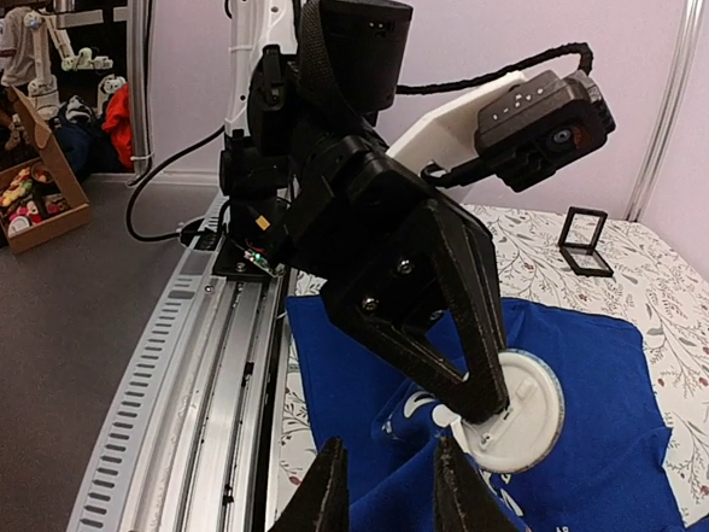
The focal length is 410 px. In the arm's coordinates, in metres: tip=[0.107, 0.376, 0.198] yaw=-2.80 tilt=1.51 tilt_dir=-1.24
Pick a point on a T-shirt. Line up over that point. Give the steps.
T-shirt: pixel (601, 480)
Where the gripper would land: below the image
Error right in the image ≈ 0.200 m
Error up in the image ≈ 0.080 m
Image right, in the arm's axes = (cos(yaw), sin(yaw)) = (cos(-2.80), sin(-2.80)) = (-0.942, -0.335)
Image up, in the arm's axes = (-sin(yaw), cos(yaw)) = (0.335, -0.942)
Move = error right × image right + error up × image up = 0.200 × (-0.942, -0.335) + 0.080 × (0.335, -0.942) = (-0.162, -0.142) m
Goal = tip + move = (0.107, 0.376) + (-0.162, -0.142) = (-0.055, 0.234) m
Distance to move = √((-0.162)² + (-0.142)²) = 0.215 m
Lined up before moving (within 0.02 m)? 0.215 ≥ 0.02, so no
